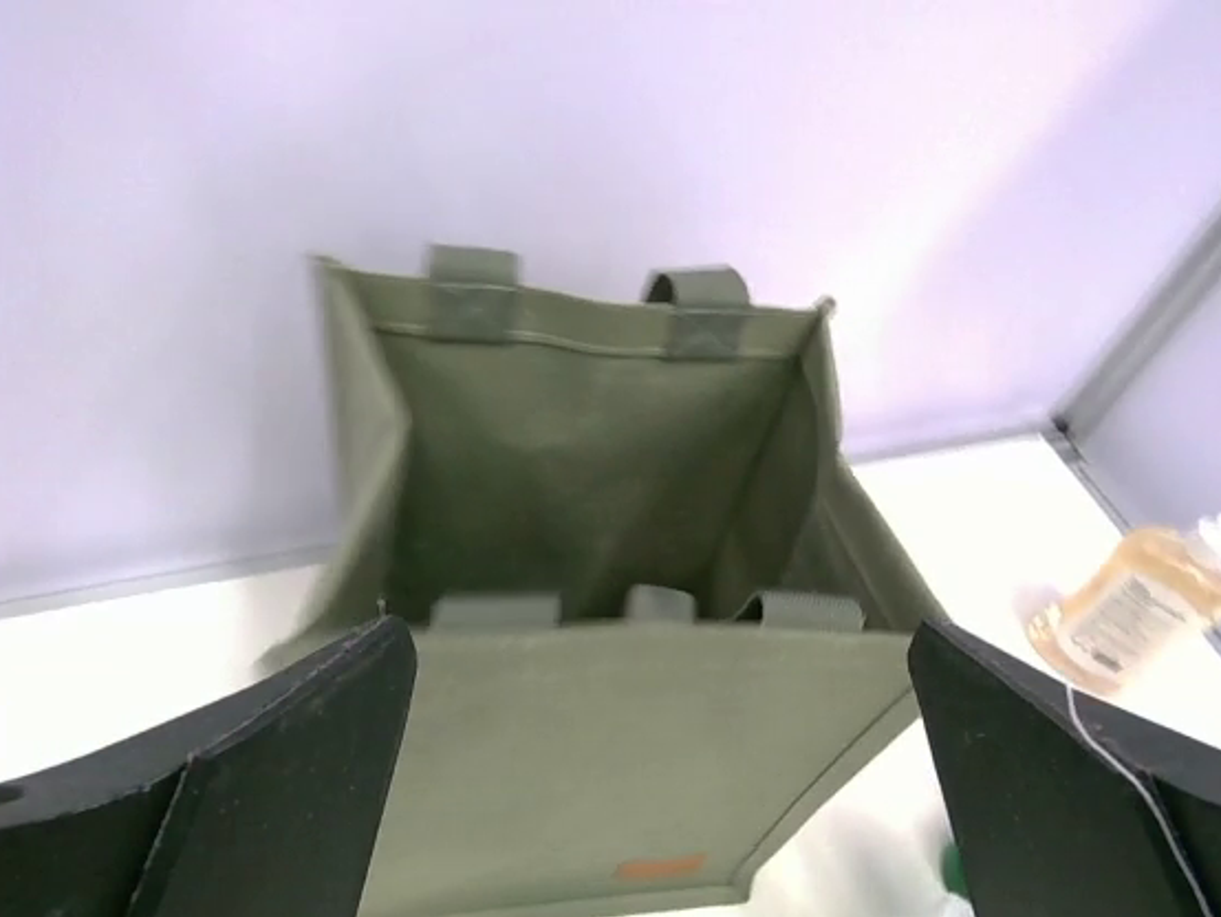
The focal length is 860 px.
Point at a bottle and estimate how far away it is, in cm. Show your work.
Position in the image: (1164, 589)
Opposite edges: (1114, 551), (1173, 639)
Size in pixels = √((1173 - 1114)² + (639 - 551)²) = 106 px
True size ≈ 7.9 cm
Depth = focal length · true size / size in pixels = 860 · 7.9 / 106 = 64.1 cm
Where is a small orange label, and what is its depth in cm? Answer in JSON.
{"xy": [640, 869], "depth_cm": 48.1}
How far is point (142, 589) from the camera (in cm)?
58.5
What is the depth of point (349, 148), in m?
0.440
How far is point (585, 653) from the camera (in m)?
0.285
